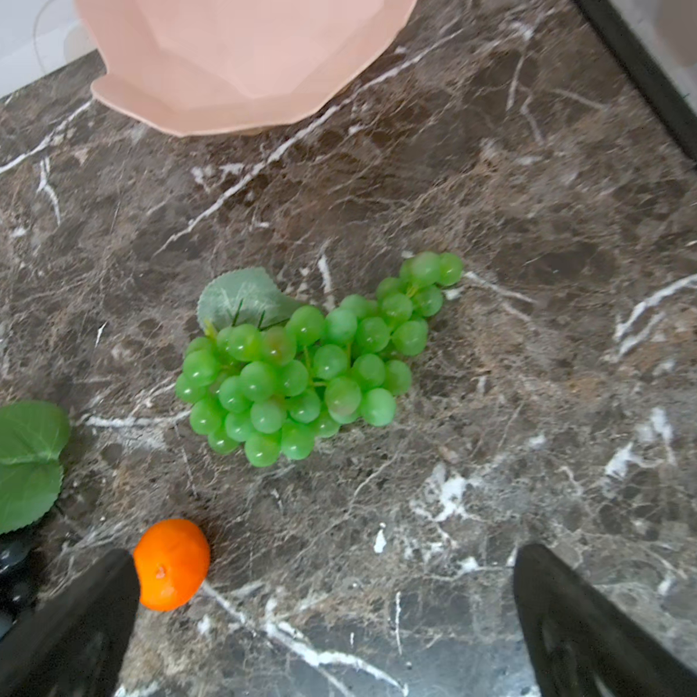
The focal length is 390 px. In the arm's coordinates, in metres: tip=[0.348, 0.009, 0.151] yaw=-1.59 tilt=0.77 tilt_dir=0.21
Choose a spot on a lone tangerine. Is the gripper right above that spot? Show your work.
Lone tangerine: at (172, 564)
Where the gripper would land: (375, 508)
Error right in the picture ≈ -0.108 m
Error up in the picture ≈ -0.026 m
Picture right, in the arm's axes = (cos(yaw), sin(yaw)) = (cos(-1.59), sin(-1.59)) = (-0.019, -1.000)
Picture up, in the arm's axes = (-sin(yaw), cos(yaw)) = (1.000, -0.019)
Move = error right × picture right + error up × picture up = -0.108 × (-0.019, -1.000) + (-0.026) × (1.000, -0.019) = (-0.024, 0.108) m
Goal = tip + move = (0.348, 0.009) + (-0.024, 0.108) = (0.324, 0.117) m
Distance to move = √((-0.024)² + 0.108²) = 0.111 m
Lined up (within 0.02 m)? 0.111 ≥ 0.02, so no
